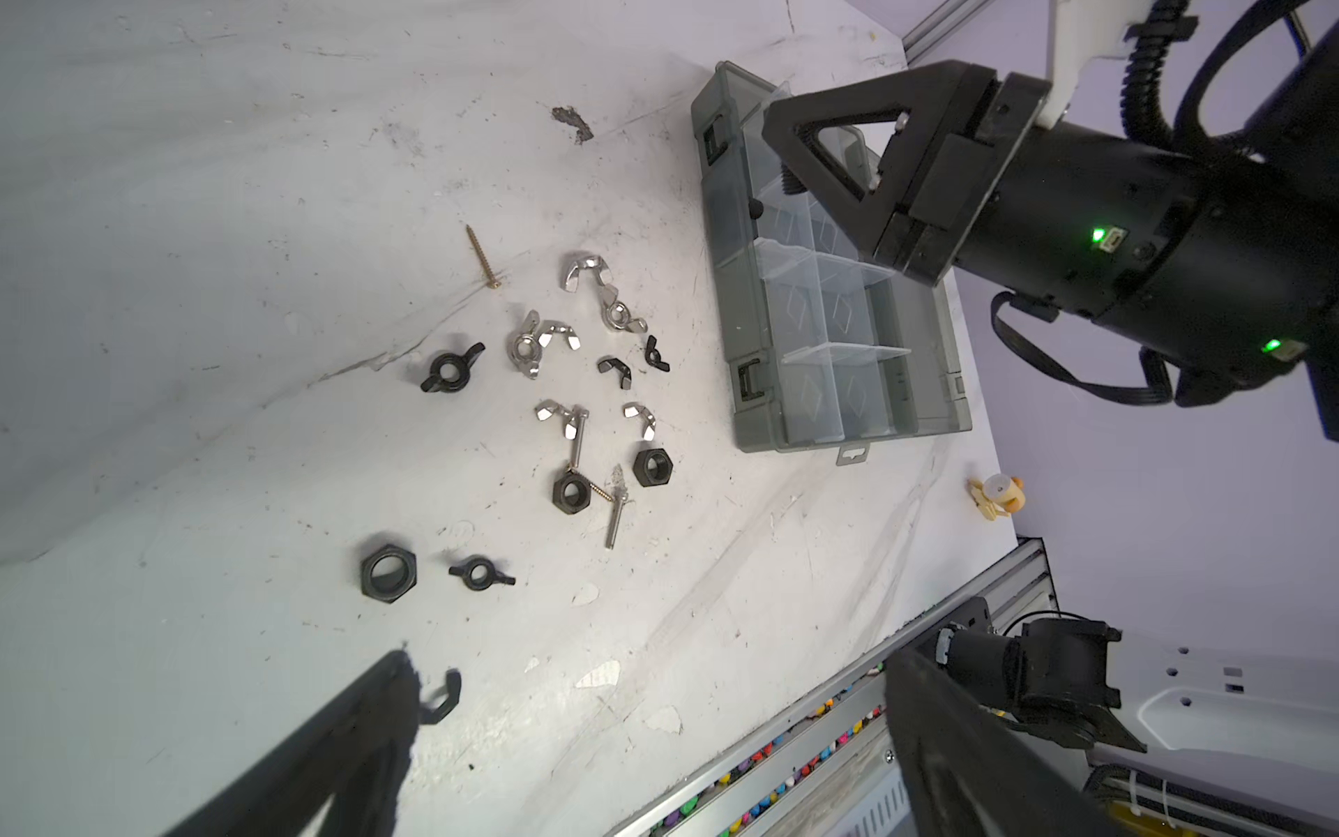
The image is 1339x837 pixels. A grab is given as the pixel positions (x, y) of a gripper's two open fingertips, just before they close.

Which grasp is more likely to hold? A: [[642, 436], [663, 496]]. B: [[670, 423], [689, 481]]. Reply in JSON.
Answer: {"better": "A", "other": "misses"}

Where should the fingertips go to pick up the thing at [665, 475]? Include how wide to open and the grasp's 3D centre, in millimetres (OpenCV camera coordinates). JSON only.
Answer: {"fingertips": [[645, 433], [656, 502]], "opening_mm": 45, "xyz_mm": [-5, 36, 329]}

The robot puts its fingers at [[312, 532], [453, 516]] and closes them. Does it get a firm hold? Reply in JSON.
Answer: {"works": false, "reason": "misses"}

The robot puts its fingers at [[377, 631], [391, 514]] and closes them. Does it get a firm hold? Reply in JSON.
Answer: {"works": true}

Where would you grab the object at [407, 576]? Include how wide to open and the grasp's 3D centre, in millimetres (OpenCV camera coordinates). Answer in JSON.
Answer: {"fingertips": [[340, 612], [428, 535]], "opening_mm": 47, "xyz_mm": [-134, 74, 234]}

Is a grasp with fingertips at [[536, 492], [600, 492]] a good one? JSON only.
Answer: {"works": true}

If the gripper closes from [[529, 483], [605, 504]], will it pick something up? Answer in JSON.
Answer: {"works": true}

